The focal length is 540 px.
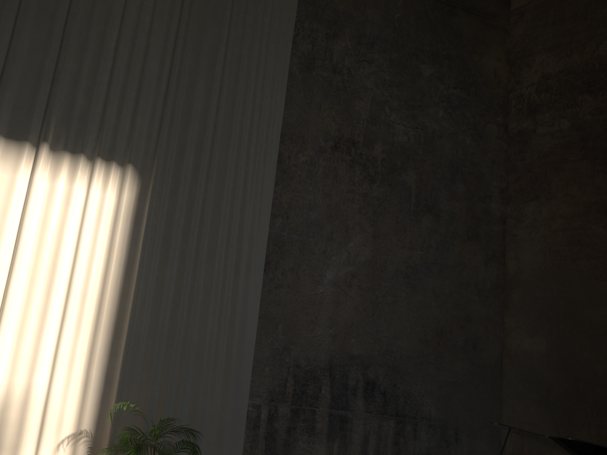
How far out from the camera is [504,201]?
29.8ft

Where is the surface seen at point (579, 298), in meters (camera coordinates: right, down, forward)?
(4.06, 1.04, 7.88)

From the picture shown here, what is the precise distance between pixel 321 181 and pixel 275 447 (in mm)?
3856

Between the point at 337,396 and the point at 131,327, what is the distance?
2.88 m

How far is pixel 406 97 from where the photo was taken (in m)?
9.11

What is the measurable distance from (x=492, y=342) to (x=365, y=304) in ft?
7.17

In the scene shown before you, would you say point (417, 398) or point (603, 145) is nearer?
point (417, 398)

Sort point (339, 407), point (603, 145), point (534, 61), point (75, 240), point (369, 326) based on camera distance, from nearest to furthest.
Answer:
1. point (75, 240)
2. point (339, 407)
3. point (369, 326)
4. point (603, 145)
5. point (534, 61)

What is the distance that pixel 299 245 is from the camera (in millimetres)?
7745

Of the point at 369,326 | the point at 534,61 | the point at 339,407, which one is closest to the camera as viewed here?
the point at 339,407

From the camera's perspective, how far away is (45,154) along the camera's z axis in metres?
6.86

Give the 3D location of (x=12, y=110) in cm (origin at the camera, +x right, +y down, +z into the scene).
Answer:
(-361, -143, 697)

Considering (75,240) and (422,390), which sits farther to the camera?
(422,390)

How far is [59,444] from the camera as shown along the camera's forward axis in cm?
589

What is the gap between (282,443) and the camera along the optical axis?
6.80 metres

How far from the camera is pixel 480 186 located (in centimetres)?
903

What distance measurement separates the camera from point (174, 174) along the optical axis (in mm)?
7355

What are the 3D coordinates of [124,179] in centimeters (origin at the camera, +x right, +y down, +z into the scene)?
(-230, -61, 709)

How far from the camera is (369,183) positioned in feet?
27.6

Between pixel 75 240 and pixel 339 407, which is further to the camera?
pixel 339 407

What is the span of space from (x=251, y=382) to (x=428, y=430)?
8.85 feet

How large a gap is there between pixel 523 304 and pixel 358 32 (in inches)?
199

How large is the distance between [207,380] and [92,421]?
141 centimetres
